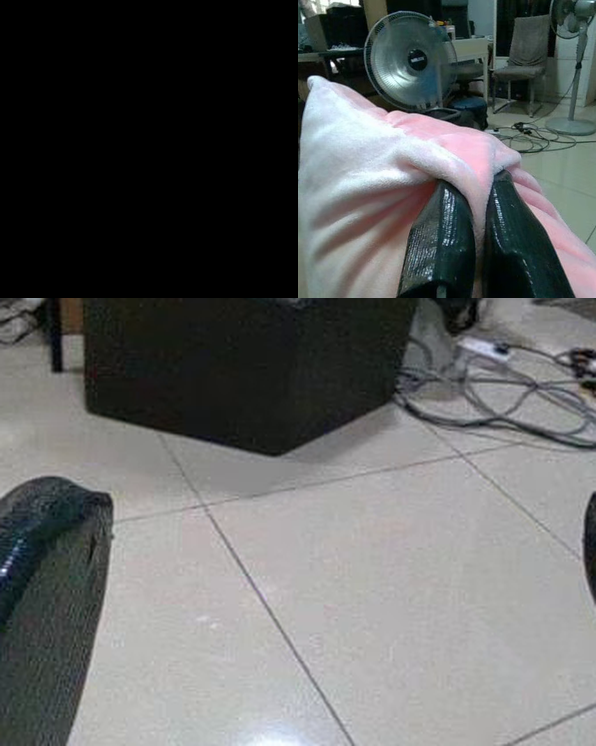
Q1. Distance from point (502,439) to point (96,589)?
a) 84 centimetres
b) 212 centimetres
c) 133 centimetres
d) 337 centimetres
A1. c) 133 centimetres

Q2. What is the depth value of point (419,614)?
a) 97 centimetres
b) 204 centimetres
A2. a) 97 centimetres

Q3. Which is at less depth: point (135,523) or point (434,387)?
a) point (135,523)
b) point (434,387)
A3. a) point (135,523)

